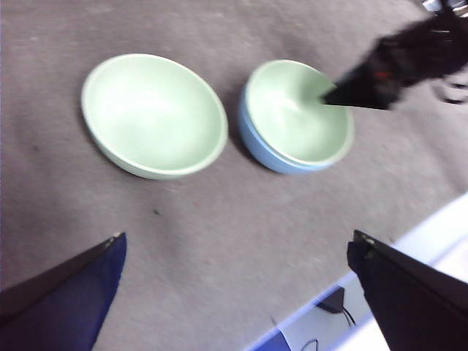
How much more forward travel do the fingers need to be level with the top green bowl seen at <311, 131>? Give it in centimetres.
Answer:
33.2 centimetres
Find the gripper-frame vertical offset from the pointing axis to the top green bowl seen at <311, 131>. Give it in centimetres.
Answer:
down: 3.1 centimetres
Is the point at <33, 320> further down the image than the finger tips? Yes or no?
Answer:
yes
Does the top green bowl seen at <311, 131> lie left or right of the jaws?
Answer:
right
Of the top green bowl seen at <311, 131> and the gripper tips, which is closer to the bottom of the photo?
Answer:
the gripper tips
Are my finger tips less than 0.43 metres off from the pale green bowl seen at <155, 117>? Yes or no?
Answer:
yes
